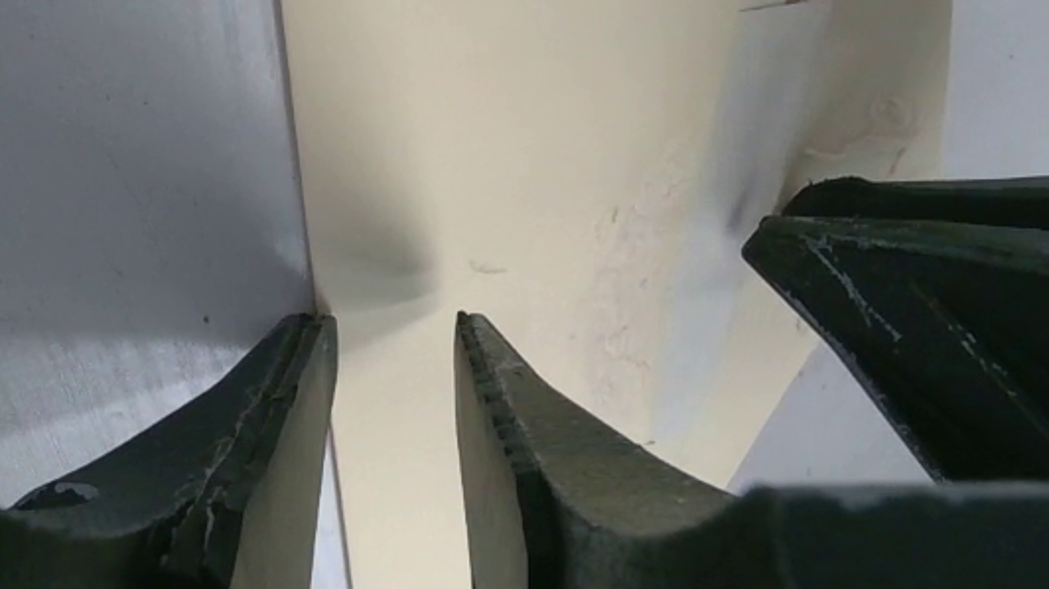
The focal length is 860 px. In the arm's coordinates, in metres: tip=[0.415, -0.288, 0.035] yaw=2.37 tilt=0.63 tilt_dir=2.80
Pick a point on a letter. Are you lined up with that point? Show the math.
Letter: pixel (773, 99)
Spot straight below the gripper: (363, 301)
Gap right in the picture ≈ 0.101 m
Gap up in the picture ≈ 0.014 m
Picture right, in the arm's axes = (cos(yaw), sin(yaw)) = (cos(2.37), sin(2.37)) = (-0.717, 0.697)
Picture up, in the arm's axes = (-sin(yaw), cos(yaw)) = (-0.697, -0.717)
Move = gap right * picture right + gap up * picture up = 0.101 * (-0.717, 0.697) + 0.014 * (-0.697, -0.717) = (-0.082, 0.060) m
Goal = tip + move = (0.415, -0.288) + (-0.082, 0.060) = (0.333, -0.228) m
Distance to move = sqrt((-0.082)^2 + 0.060^2) = 0.102 m
Lined up (within 0.02 m)? 0.102 >= 0.02, so no
